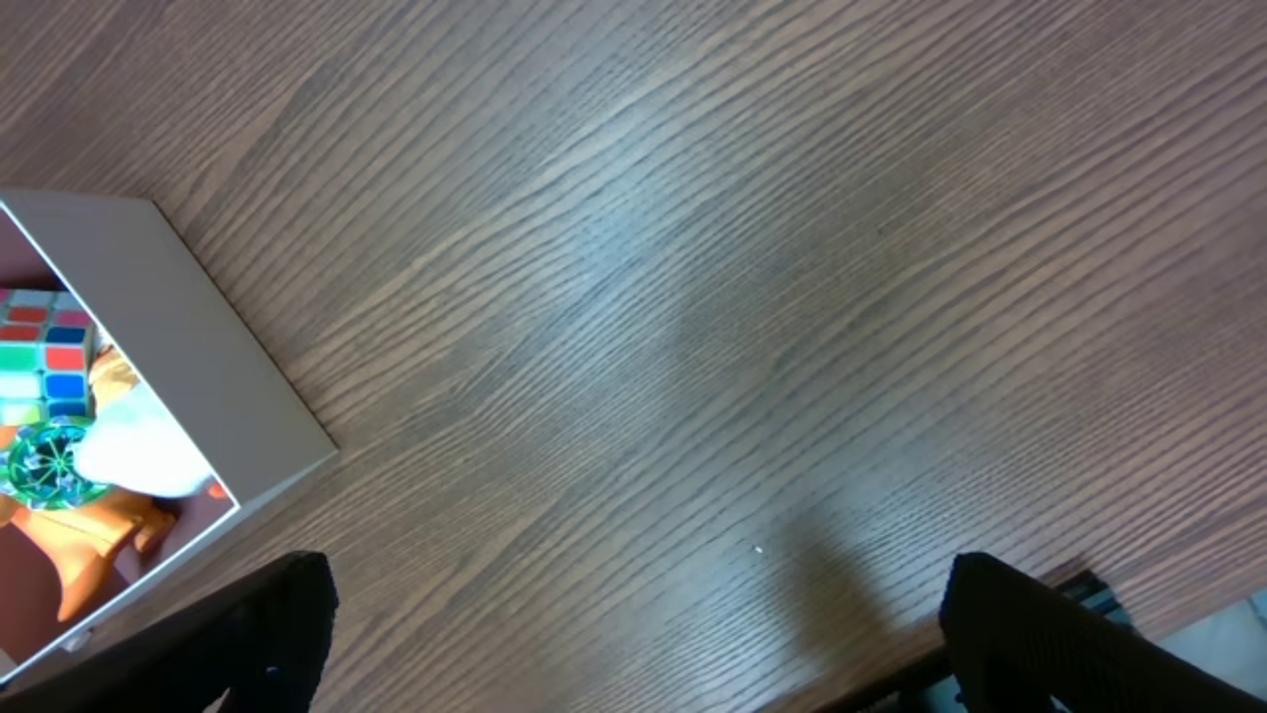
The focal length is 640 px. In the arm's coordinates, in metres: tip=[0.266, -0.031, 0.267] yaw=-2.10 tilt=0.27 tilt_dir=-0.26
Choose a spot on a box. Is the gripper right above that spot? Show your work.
Box: at (107, 244)
Where the gripper would land: (666, 333)
Gap right in the picture ≈ -0.295 m
Gap up in the picture ≈ 0.049 m
Picture right, in the arm's axes = (cos(yaw), sin(yaw)) = (cos(-2.10), sin(-2.10)) = (-0.505, -0.863)
Picture up, in the arm's axes = (-sin(yaw), cos(yaw)) = (0.863, -0.505)
Move = gap right × picture right + gap up × picture up = -0.295 × (-0.505, -0.863) + 0.049 × (0.863, -0.505) = (0.191, 0.230) m
Target = tip + move = (0.266, -0.031) + (0.191, 0.230) = (0.457, 0.199) m
Length of the move = √(0.191² + 0.230²) = 0.299 m
Lined up (within 0.02 m)? 0.299 ≥ 0.02, so no
